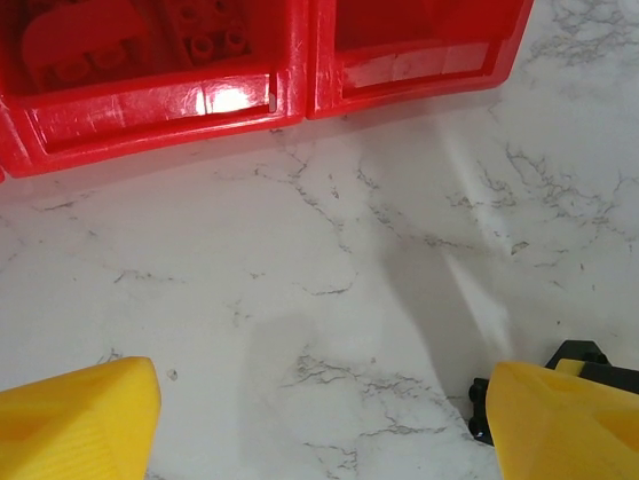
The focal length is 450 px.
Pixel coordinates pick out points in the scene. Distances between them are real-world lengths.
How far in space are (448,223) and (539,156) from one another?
0.086 m

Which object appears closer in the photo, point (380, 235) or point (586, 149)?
point (380, 235)

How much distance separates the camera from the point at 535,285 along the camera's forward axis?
0.263 meters

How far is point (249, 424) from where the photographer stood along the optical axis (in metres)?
0.200

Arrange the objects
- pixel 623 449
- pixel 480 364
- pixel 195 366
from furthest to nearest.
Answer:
pixel 480 364 → pixel 195 366 → pixel 623 449

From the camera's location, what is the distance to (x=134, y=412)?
3.32 inches

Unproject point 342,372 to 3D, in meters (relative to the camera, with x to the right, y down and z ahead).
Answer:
(0.011, 0.065, 0.217)

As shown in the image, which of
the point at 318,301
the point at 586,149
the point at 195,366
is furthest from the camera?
the point at 586,149

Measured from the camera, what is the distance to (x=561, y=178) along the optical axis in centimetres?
28.5

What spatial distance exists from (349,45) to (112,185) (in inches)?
5.79

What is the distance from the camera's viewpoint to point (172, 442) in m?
0.189

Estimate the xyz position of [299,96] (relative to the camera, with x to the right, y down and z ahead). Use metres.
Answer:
(-0.009, -0.062, 0.194)

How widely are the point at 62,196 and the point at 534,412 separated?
19.5cm

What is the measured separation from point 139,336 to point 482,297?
0.587 feet

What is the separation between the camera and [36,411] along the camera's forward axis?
71 millimetres

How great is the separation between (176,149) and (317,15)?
0.089m

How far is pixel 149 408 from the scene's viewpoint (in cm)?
9.1

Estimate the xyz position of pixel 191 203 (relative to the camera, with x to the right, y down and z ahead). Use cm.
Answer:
(-6.0, -1.7, 21.0)

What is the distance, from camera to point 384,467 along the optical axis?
0.706ft

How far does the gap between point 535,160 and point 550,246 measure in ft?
0.180

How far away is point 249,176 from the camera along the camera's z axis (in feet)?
0.725

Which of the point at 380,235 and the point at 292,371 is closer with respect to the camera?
the point at 292,371

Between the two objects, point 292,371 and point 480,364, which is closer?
point 292,371
